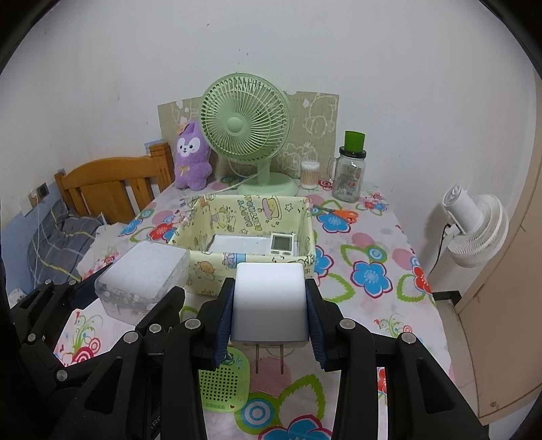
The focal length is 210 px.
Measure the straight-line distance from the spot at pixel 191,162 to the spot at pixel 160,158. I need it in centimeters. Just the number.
17.3
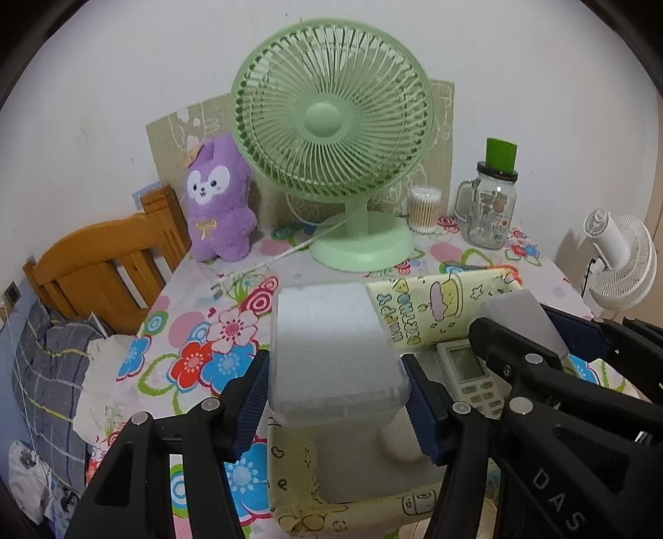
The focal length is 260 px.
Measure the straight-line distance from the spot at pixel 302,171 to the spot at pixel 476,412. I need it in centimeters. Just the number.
25.7
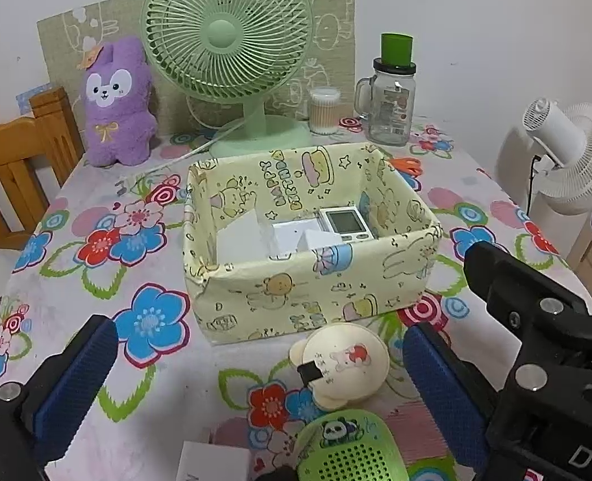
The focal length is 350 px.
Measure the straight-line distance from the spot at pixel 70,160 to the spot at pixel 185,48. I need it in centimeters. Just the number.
38.5
